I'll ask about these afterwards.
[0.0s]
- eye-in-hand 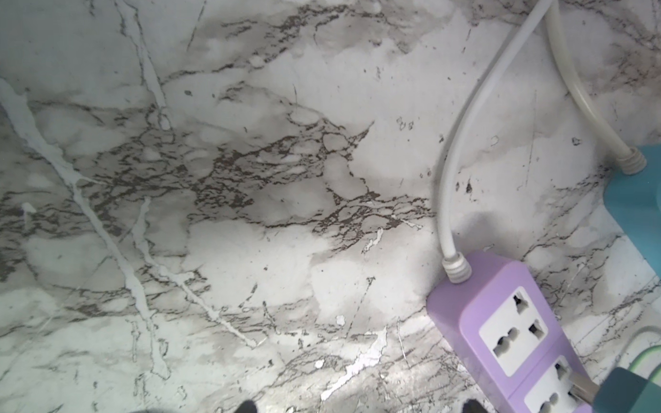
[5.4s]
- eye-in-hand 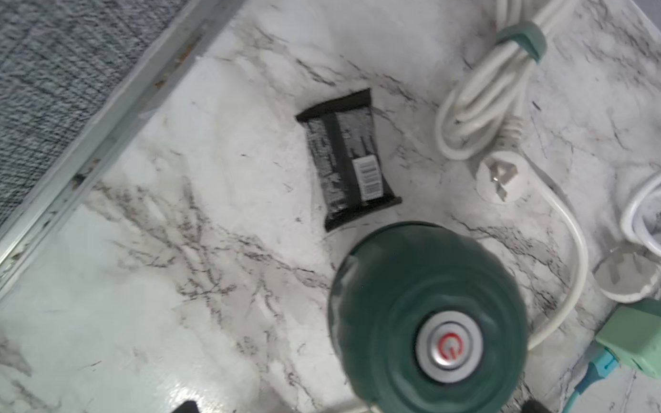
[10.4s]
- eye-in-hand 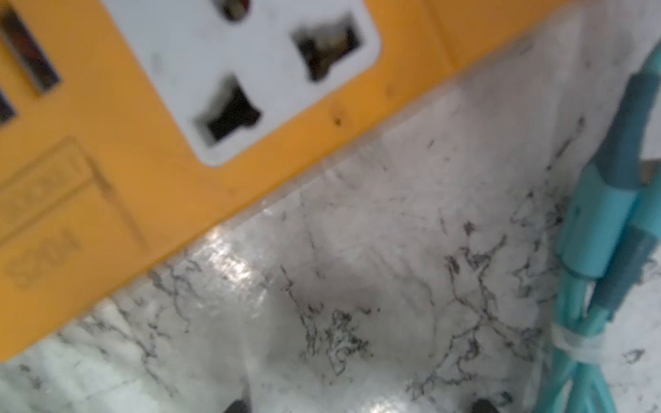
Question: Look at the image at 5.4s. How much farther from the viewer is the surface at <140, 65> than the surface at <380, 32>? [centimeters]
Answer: About 3.7cm

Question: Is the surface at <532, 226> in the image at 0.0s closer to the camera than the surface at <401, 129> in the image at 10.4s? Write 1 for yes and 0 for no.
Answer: 0

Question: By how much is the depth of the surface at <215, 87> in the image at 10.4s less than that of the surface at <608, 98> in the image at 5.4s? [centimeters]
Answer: 18.1cm

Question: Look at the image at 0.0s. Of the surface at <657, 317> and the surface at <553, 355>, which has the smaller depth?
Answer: The surface at <553, 355>

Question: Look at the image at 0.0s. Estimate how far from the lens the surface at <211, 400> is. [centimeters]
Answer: About 14.7cm

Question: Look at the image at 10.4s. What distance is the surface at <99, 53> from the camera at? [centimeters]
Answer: About 5.3cm

